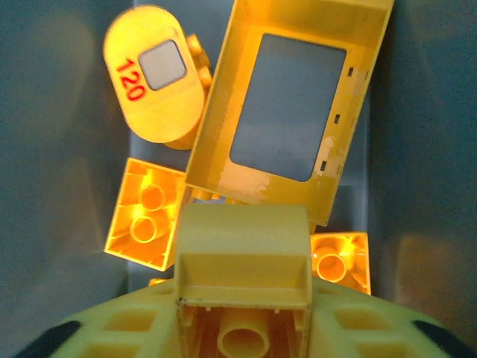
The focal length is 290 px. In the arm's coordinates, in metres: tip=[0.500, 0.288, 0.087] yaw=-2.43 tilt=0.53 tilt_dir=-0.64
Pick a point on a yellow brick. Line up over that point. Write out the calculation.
Yellow brick: pixel (242, 253)
Spot straight below the gripper: (243, 290)
Gap right in the image ≈ 0.003 m
Gap up in the image ≈ 0.017 m
Image right, in the arm's axes = (cos(yaw), sin(yaw)) = (cos(-2.43), sin(-2.43)) = (-0.757, -0.653)
Image up, in the arm's axes = (-sin(yaw), cos(yaw)) = (0.653, -0.757)
Move = gap right × image right + gap up × image up = 0.003 × (-0.757, -0.653) + 0.017 × (0.653, -0.757) = (0.009, -0.015) m
Target = tip + move = (0.500, 0.288) + (0.009, -0.015) = (0.509, 0.273) m
Distance to move = √(0.009² + (-0.015)²) = 0.017 m
Already lined up (within 0.02 m)? 0.017 < 0.02, so yes
